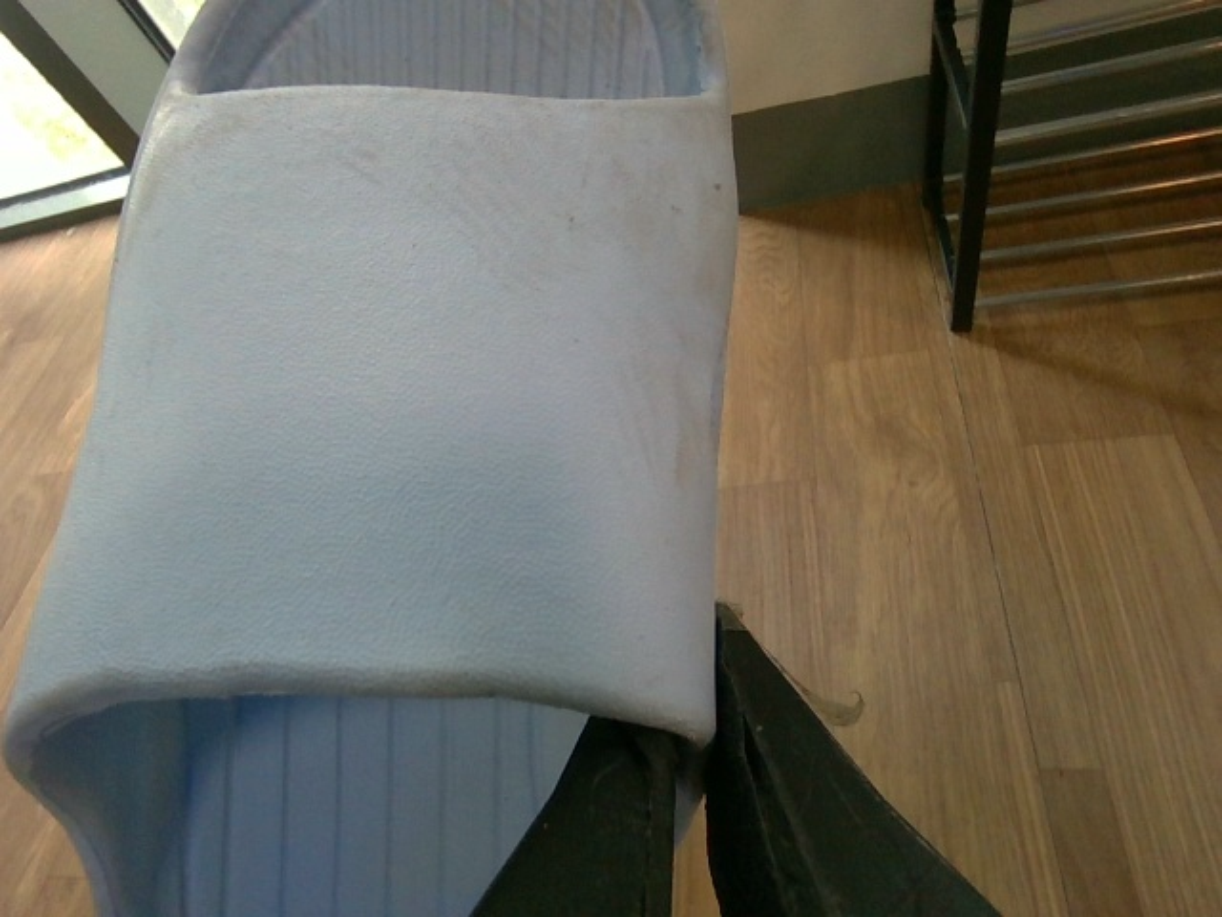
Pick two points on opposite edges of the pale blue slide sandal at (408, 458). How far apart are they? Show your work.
Real size ~ 7.0 cm
Edge pixels: (85, 444), (717, 472)
Size in pixels = sqrt((717 - 85)**2 + (472 - 444)**2) = 633 px
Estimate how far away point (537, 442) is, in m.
0.075
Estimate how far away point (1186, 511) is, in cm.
54.2
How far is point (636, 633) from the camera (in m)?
0.073
